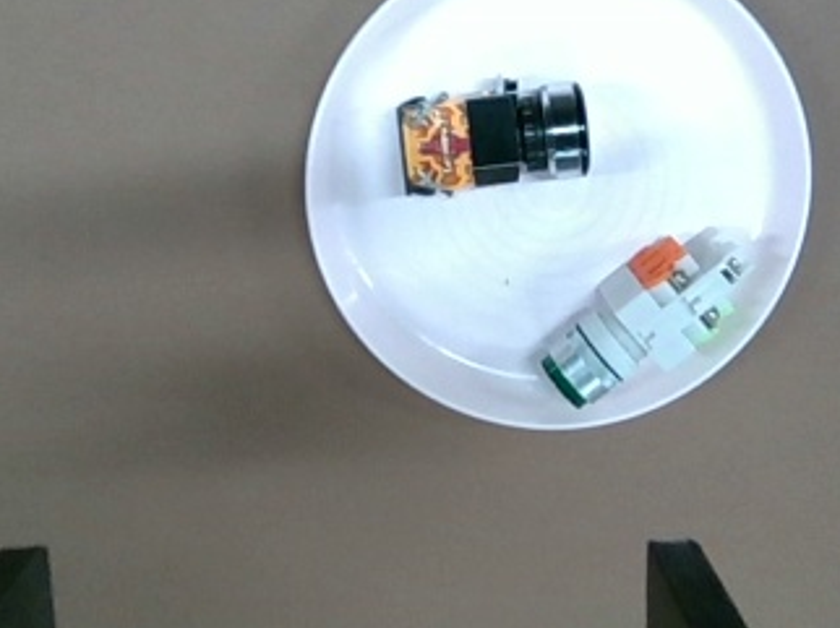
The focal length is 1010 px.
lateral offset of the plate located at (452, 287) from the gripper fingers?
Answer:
1.1 inches right
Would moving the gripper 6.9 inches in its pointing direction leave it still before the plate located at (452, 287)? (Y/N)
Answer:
Y
